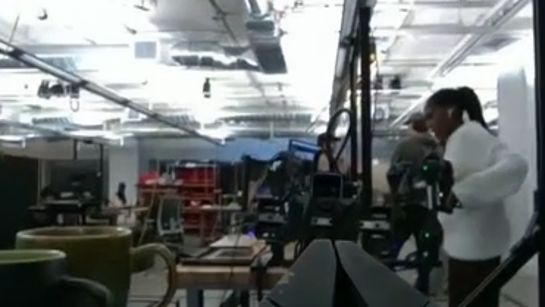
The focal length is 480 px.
The camera sees the person near (469, 193) at a depth of 6.5 feet.
Seen from the camera, pixel (222, 121) lies at a depth of 18.1 feet.
Along the camera's viewing axis, pixel (141, 263) is 1.5 feet out.
When pixel (204, 115) and pixel (541, 247) are compared by camera distance, the farther is pixel (204, 115).
